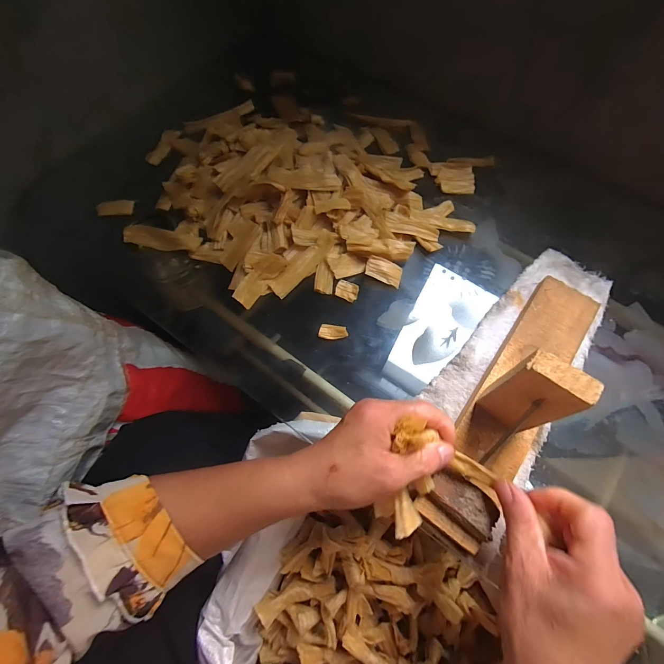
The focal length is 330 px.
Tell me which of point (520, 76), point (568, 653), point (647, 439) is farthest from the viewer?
point (520, 76)

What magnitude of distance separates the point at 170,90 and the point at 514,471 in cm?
70.9

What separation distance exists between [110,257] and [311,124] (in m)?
0.403

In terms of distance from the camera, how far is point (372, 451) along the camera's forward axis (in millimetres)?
234

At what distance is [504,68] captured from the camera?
42.1 cm

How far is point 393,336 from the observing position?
35.7cm

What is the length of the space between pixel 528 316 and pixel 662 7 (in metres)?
0.321

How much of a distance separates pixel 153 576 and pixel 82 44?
0.617 metres

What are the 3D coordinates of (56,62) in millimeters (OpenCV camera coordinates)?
(-349, -342, 424)

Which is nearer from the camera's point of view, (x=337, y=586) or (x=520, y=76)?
(x=337, y=586)

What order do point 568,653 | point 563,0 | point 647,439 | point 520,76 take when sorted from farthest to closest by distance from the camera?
1. point 520,76
2. point 563,0
3. point 647,439
4. point 568,653

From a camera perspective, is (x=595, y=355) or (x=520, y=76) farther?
(x=520, y=76)

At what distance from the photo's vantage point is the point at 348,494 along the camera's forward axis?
0.230 metres

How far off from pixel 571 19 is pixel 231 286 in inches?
18.61

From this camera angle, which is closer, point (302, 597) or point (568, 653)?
point (568, 653)

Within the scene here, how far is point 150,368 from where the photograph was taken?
0.434 meters

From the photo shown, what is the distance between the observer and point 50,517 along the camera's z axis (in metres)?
0.235

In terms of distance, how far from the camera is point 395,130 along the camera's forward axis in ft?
1.569

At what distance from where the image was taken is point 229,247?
0.393 m

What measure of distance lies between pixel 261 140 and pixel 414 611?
22.11 inches

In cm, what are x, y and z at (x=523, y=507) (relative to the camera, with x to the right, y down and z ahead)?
(13.5, 12.4, 23.6)

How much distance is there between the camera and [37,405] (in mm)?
297

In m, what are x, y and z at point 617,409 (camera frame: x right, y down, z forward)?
(0.281, 0.077, 0.329)
